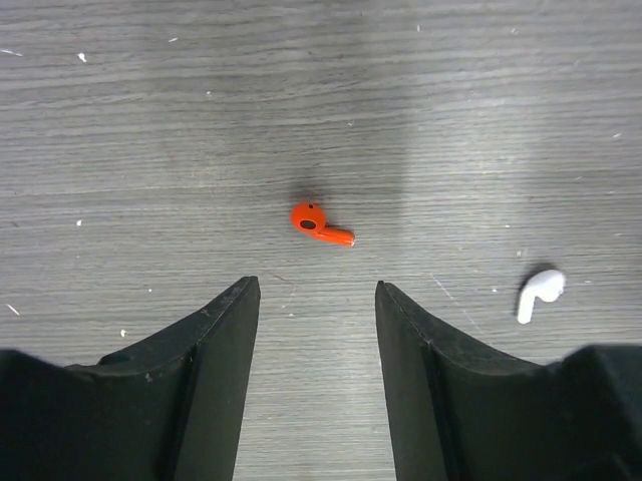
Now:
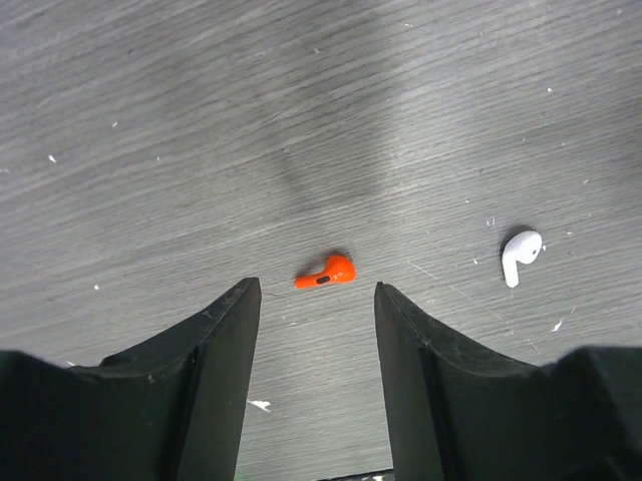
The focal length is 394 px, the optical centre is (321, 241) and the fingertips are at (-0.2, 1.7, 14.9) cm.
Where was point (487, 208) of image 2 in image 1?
[523, 238]
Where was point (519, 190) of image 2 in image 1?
[557, 227]
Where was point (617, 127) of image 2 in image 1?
out of view
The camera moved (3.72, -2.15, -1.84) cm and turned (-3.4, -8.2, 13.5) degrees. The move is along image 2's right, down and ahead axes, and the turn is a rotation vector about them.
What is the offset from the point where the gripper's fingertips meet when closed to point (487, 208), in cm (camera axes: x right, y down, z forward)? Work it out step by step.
Same point in image 1: (523, 238)
Lens distortion: small
With the camera's turn undone = (523, 238) rotated by (3.4, 8.2, -13.5) degrees = (591, 155)
Parallax in x = 591 - 487 = 104 px
Pixels from centre = 591 - 321 = 270 px
Depth = (focal length × move right - pixels from centre × move ahead) / parallax = (394 × 3.72 - 270 × (-1.84)) / 104 = (1465.68 - (-496.8)) / 104 = 1962.48 / 104 = 18.9 cm
Right of the camera = (x - centre x) × depth / focal length = (487 - 321) × 18.9 / 394 = 8.0 cm
Down from the camera = (y - centre y) × depth / focal length = (208 - 241) × 18.9 / 394 = -1.6 cm
From the fingertips = (right, down, depth) - fingertips = (8.0, -1.6, 18.9) - (-0.2, 1.7, 14.9) = (8.2, -3.3, 4.0) cm
Would closing now pinch that exact spot? no
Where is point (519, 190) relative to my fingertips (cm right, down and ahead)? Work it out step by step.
Same point in image 1: (557, 227)
Lens distortion: small
With the camera's turn undone = (557, 227) rotated by (3.4, 8.2, -13.5) degrees = (629, 133)
Parallax in x = 629 - 519 = 110 px
Pixels from centre = 629 - 321 = 308 px
Depth = (focal length × move right - pixels from centre × move ahead) / parallax = (394 × 3.72 - 308 × (-1.84)) / 110 = (1465.68 - (-566.72)) / 110 = 2032.4 / 110 = 18.5 cm
Right of the camera = (x - centre x) × depth / focal length = (519 - 321) × 18.5 / 394 = 9.3 cm
Down from the camera = (y - centre y) × depth / focal length = (190 - 241) × 18.5 / 394 = -2.4 cm
From the fingertips = (right, down, depth) - fingertips = (9.3, -2.4, 18.5) - (-0.2, 1.7, 14.9) = (9.5, -4.1, 3.6) cm
Would closing now pinch that exact spot? no
